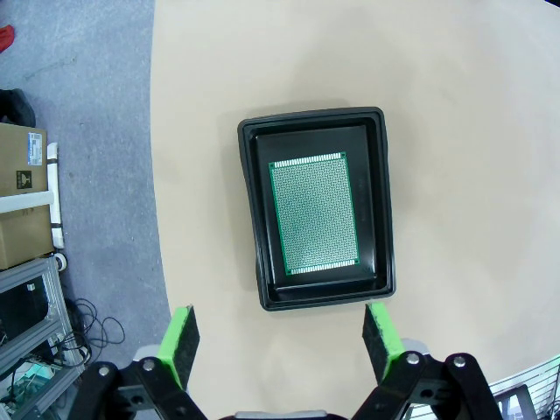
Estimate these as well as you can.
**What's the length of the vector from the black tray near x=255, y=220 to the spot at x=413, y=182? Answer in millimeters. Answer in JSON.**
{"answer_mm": 174}

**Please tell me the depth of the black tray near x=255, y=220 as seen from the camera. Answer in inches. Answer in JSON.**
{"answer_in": 11.6}

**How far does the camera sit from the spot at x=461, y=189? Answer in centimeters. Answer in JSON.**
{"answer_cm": 32.0}

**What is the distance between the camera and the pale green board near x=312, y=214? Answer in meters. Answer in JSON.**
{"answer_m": 0.324}

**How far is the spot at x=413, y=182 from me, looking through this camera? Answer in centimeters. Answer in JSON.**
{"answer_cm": 32.0}

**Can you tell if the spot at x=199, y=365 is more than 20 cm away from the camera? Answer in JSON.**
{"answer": true}

